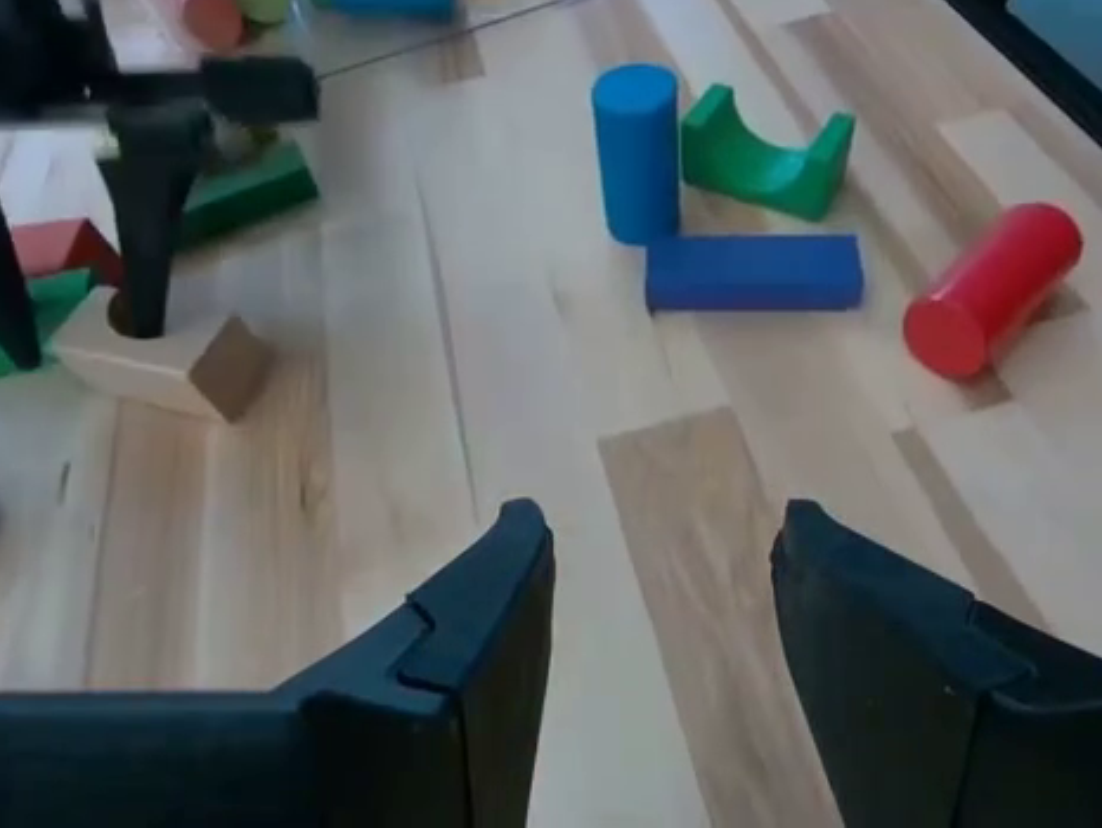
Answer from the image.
What gripper opening do I need for the blue cylinder near x=632, y=93 (centimetres)? Format: JSON
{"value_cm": 2.8}
Now determine: the blue cylinder near x=632, y=93 or the green arch, which is farther from the camera? Format: JSON
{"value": "green arch"}
Not the length, the width: how wide is the red cylinder near x=968, y=318 (centimetres)? Format: JSON
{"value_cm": 2.8}
Estimate the physical length of the red cylinder near x=968, y=318 from the picture. Use centimetres. Format: JSON
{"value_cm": 6.7}
Next: overall length of the blue cylinder near x=632, y=93. Use centimetres. Format: JSON
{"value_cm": 6.4}
Give the 3D distance separating the green arch near x=783, y=178 and the red cylinder near x=968, y=318. Use centimetres. Format: JSON
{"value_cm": 9.9}
